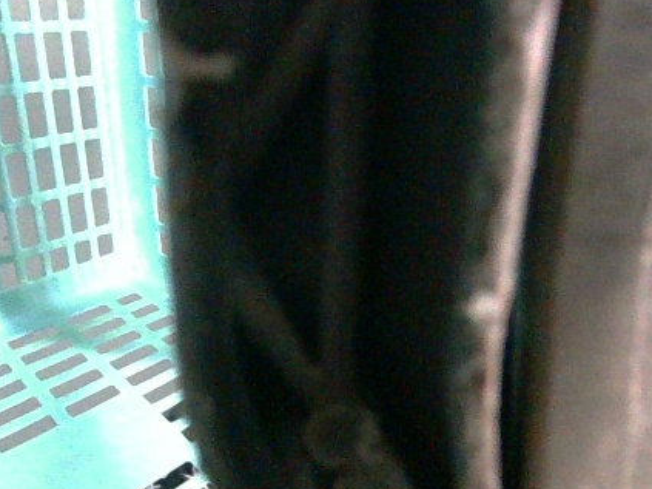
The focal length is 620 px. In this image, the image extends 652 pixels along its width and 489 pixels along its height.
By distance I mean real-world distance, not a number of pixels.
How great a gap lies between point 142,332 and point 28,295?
0.06 m

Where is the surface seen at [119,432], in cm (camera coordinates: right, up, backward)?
(-8.7, -7.9, -25.8)

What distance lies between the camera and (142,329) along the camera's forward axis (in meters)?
0.32

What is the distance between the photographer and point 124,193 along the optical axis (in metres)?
0.34

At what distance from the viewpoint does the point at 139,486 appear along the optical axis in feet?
0.78

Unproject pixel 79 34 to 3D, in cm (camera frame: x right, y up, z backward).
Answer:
(-11.9, 10.1, -29.6)

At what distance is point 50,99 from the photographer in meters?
0.30

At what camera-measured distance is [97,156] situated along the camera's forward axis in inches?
12.68

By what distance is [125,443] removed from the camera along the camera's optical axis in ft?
0.83

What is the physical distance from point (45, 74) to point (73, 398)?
15.1cm

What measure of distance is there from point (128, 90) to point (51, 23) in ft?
0.15

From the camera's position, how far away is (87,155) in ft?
1.04

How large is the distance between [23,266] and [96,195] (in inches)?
2.02

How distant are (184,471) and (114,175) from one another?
165 mm

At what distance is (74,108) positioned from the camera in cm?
30.6

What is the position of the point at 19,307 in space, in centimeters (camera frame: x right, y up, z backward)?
(-15.7, -3.2, -31.4)

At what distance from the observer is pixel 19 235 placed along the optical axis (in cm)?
30.6
